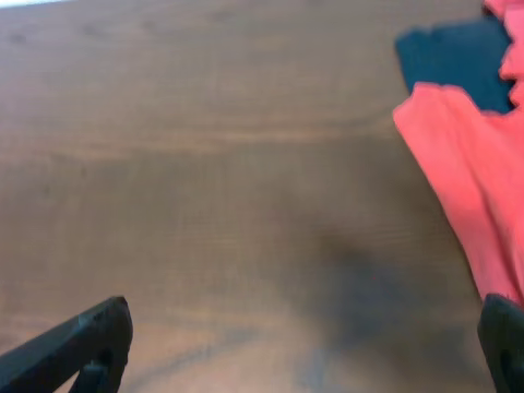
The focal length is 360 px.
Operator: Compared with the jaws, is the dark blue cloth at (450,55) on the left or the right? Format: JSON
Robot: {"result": "right"}
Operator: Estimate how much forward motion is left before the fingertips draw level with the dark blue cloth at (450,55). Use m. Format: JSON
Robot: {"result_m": 0.330}
